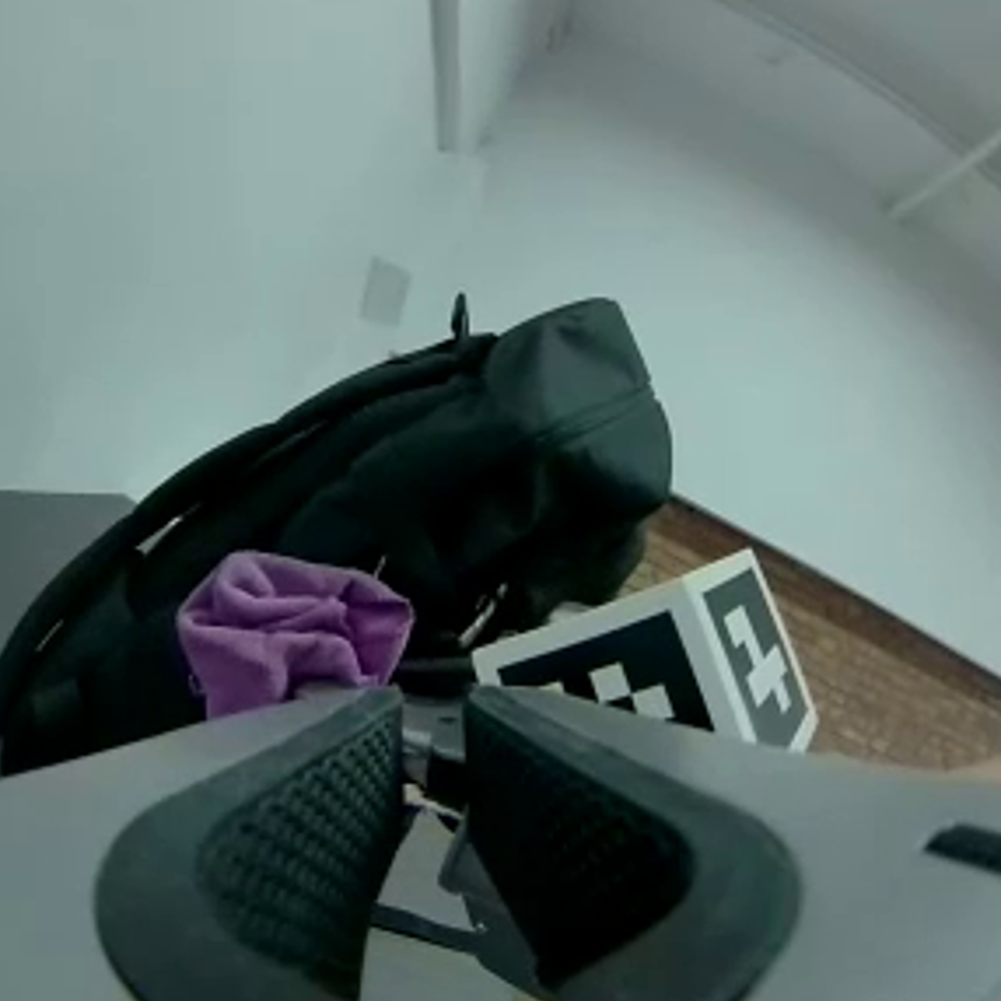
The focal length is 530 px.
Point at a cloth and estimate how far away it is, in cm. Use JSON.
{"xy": [288, 624], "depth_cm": 22.7}
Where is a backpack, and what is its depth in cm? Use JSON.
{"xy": [390, 484], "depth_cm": 26.1}
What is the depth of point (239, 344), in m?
1.159
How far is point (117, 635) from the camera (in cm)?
25.0
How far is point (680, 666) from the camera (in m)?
0.118
